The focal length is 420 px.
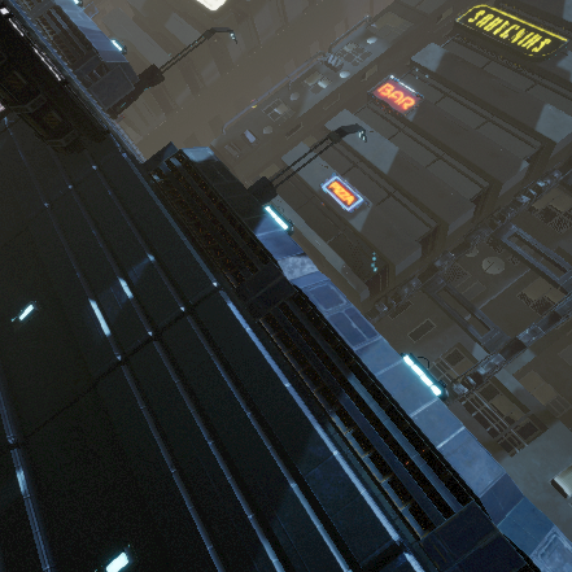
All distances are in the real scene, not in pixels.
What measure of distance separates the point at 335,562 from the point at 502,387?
15.1 meters

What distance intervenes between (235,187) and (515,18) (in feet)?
67.2

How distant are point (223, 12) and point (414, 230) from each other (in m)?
25.6

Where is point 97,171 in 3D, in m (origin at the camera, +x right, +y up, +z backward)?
(-5.70, 3.44, -11.99)

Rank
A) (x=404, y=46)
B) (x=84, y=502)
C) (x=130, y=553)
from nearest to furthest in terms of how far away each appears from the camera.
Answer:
(x=130, y=553) → (x=84, y=502) → (x=404, y=46)

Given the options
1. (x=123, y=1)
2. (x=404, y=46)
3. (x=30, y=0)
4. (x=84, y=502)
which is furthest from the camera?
(x=123, y=1)

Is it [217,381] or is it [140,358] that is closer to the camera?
[217,381]

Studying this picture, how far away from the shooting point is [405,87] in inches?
901

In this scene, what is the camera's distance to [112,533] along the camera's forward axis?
7.97 m

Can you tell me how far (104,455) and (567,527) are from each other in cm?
1728

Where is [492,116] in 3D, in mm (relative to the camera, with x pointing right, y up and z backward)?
(9967, 8329, -21439)

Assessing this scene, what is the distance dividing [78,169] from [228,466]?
32.1 ft

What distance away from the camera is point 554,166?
20.2 meters

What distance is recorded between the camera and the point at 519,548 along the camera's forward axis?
7.00 meters

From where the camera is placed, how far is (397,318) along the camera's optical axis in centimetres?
2115

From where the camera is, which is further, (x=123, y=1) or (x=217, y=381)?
(x=123, y=1)

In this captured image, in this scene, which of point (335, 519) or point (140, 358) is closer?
point (335, 519)

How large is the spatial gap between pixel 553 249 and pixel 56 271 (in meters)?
21.3

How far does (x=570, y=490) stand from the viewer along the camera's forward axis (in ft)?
56.3

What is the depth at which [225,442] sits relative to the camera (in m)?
8.00

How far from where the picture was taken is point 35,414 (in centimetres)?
940

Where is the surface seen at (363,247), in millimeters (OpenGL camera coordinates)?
(3585, 1845, -20152)

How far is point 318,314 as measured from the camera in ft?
30.3
